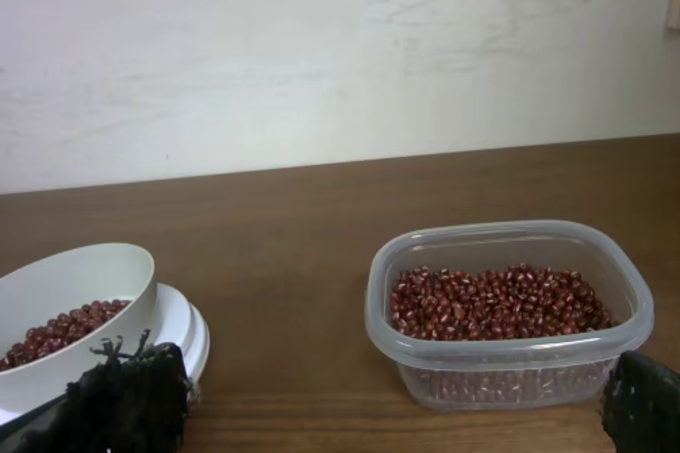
Which way is the bowl at pixel column 104, row 271 from the fingertips, left or right, and how far?
22.3cm left.

If we only count the gripper's forward direction, how far is the container at pixel column 531, row 372 from the fingertips?
10.5cm.

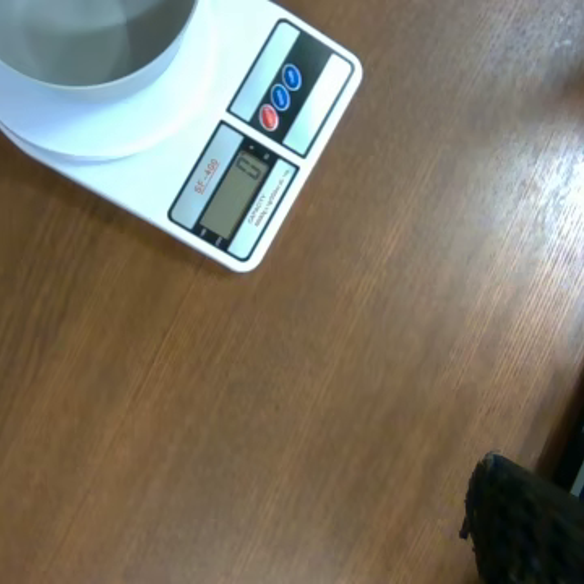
Which way is the display from the fingertips, left or right, and how far?
1.0cm right.

If we only count the gripper's forward direction, how far is the display from the fingertips?
24.6cm.

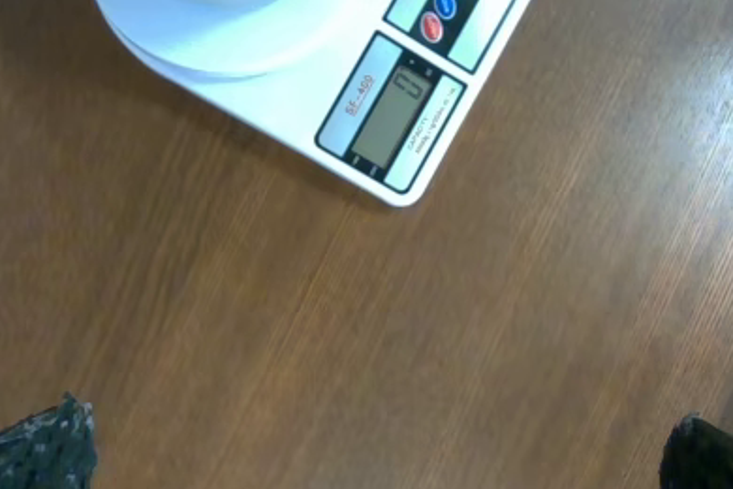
Which way is the display from the fingertips, left or right, and how far?
0.7cm right.

If we only count the gripper's forward direction, how far is the scale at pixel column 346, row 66 from the fingertips?
24.7cm.

